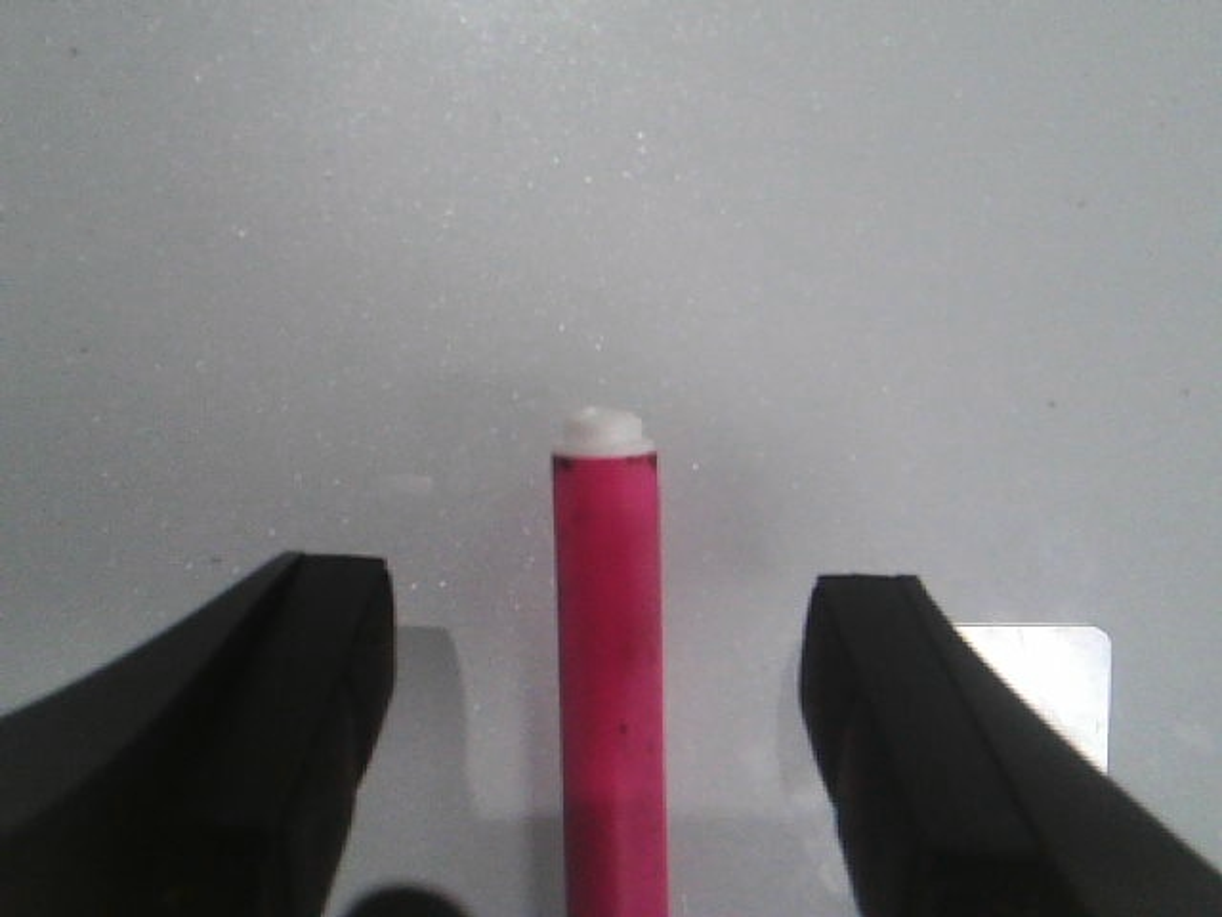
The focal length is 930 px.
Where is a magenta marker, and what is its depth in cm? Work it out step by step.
Position in the image: (604, 463)
Endpoints: (559, 663), (660, 661)
Size in pixels = √((660 - 559)² + (663 - 661)²) = 101 px
Actual size ≈ 1.5 cm
Distance = focal length · actual size / size in pixels = 930 · 1.5 / 101 = 13.8 cm
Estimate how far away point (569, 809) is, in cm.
14.1
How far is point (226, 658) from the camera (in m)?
0.087
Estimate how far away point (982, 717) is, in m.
0.084
